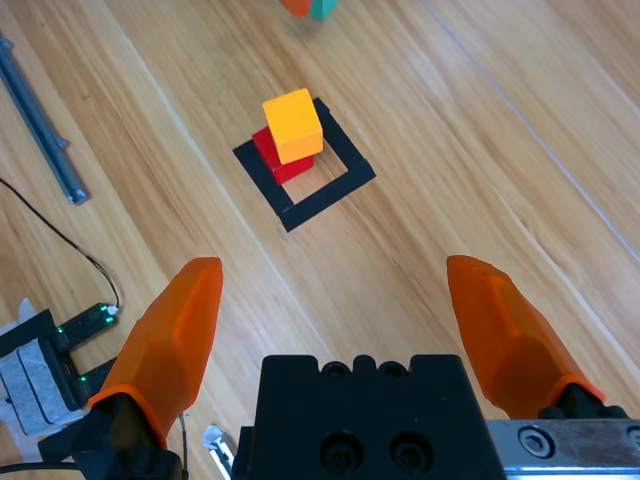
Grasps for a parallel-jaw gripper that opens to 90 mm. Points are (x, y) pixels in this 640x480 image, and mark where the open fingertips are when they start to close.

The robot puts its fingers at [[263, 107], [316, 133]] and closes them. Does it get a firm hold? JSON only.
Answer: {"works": false, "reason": "finger_hits_object"}

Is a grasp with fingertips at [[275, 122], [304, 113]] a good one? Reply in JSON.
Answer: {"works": false, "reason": "too_narrow"}

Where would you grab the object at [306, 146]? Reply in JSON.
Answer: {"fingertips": [[261, 146], [328, 124]]}

